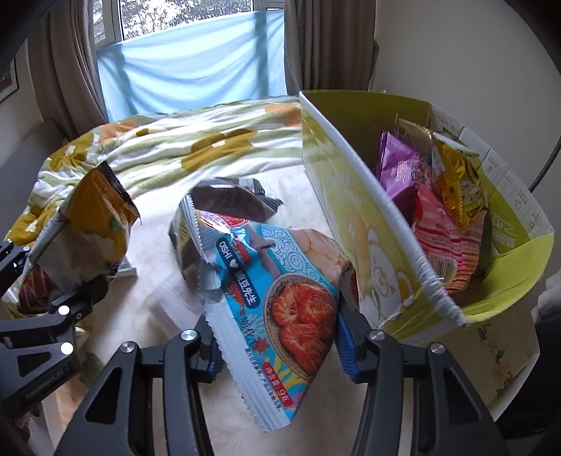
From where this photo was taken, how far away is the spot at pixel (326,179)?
About 23 cm
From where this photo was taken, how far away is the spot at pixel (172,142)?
About 74 cm
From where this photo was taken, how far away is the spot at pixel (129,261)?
About 23 cm
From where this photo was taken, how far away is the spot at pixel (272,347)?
About 7 cm
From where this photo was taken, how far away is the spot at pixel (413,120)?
About 28 cm
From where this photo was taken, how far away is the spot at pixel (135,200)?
About 59 cm
